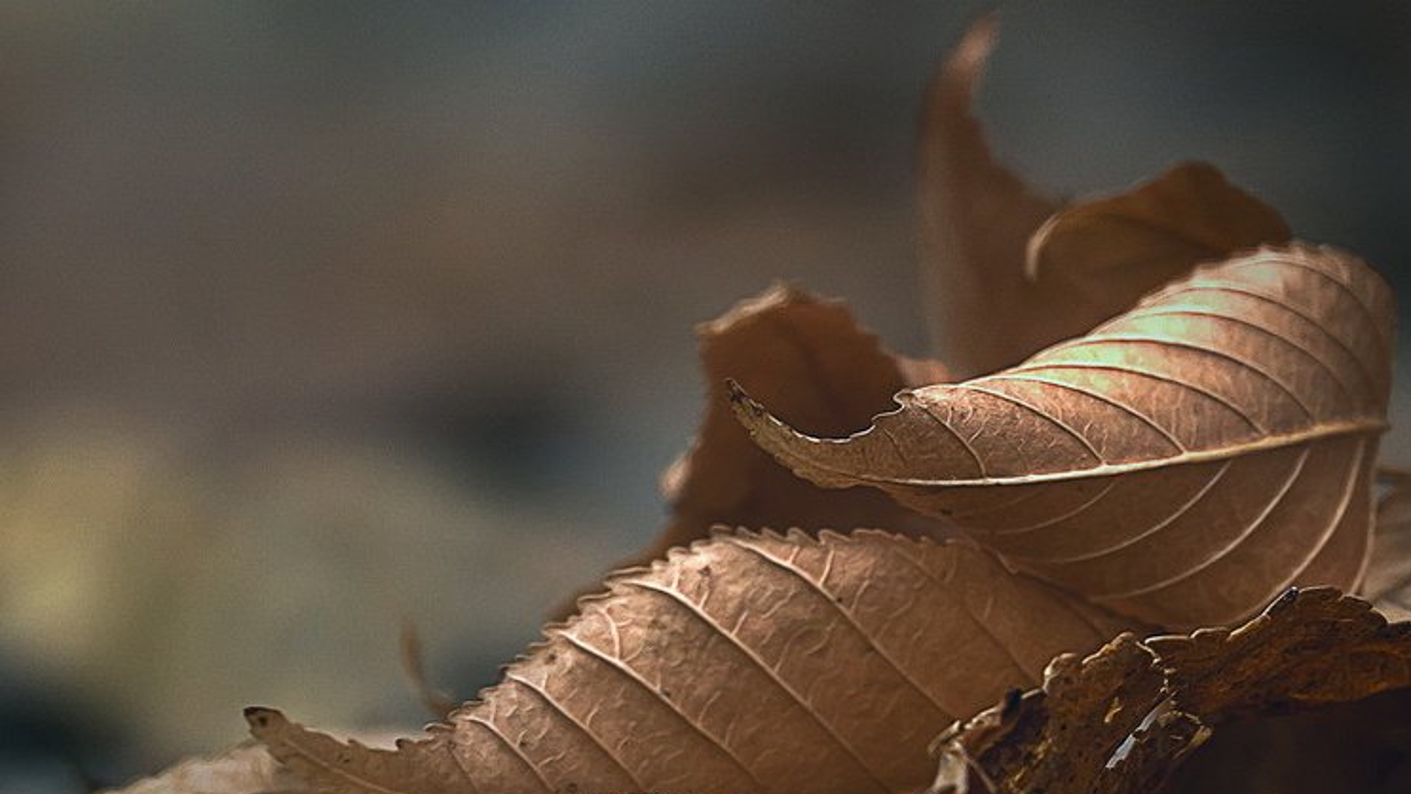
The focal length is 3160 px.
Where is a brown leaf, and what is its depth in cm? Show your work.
Pixel: (728, 682)
Edge pixels: (297, 770), (1108, 618)
Span in the image = sqrt((1108 - 297)^2 + (770 - 618)^2) = 825 px
Real span: about 6.2 cm
Distance = focal length * real span / span in the image = 3160 * 6.2 / 825 = 23.7 cm
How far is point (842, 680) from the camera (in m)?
0.241
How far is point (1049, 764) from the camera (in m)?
0.218
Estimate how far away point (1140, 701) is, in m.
0.225
